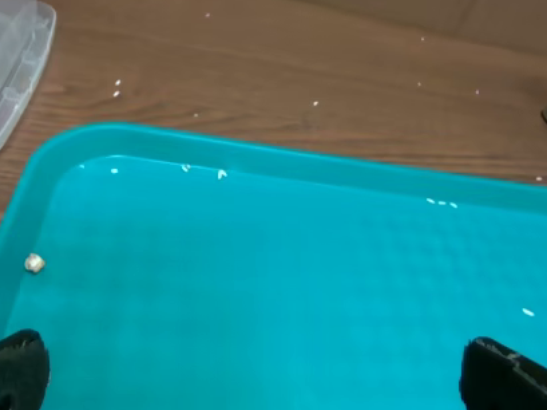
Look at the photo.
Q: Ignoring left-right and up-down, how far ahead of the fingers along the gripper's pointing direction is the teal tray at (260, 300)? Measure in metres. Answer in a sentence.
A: Projected onto the approach axis, the distance from the fingertips to the teal tray at (260, 300) comes to 0.108 metres.
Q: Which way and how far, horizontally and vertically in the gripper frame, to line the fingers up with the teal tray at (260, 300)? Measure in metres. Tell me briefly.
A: Go 0.002 metres to the right and 0.072 metres down.
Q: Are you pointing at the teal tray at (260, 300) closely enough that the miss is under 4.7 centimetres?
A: no
